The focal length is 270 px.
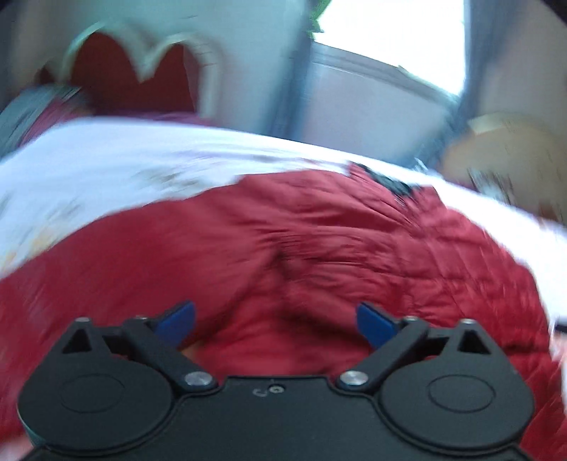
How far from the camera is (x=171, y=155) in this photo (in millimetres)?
367

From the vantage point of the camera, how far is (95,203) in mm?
253

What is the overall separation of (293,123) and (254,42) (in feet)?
1.56

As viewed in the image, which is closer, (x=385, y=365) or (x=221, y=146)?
(x=385, y=365)

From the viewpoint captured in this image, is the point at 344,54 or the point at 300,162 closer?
the point at 300,162

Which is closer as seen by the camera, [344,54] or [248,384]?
[248,384]

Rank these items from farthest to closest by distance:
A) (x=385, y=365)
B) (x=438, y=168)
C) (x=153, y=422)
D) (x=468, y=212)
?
(x=438, y=168), (x=468, y=212), (x=385, y=365), (x=153, y=422)

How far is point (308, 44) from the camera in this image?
89.9cm

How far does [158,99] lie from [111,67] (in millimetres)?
389

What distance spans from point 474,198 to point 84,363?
72.1cm

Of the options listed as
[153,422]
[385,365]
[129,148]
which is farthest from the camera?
[129,148]

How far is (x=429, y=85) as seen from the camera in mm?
1075

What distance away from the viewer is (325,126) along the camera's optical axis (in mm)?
1294

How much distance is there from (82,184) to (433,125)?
1.58 metres

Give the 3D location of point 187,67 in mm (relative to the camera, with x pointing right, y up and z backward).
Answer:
(-441, 858, -1039)

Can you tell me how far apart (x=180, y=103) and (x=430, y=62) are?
1365 mm

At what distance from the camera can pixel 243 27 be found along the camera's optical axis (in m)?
0.96

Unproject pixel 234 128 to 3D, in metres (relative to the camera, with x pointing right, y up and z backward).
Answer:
(-0.226, 0.596, -1.295)

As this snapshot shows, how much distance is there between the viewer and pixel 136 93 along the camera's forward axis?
3.627 feet

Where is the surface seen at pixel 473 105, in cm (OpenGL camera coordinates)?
(105.5, 73.7, -98.6)

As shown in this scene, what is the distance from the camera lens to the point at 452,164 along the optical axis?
124.7 centimetres

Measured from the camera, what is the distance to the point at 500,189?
45.47 inches

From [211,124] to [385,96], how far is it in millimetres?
918
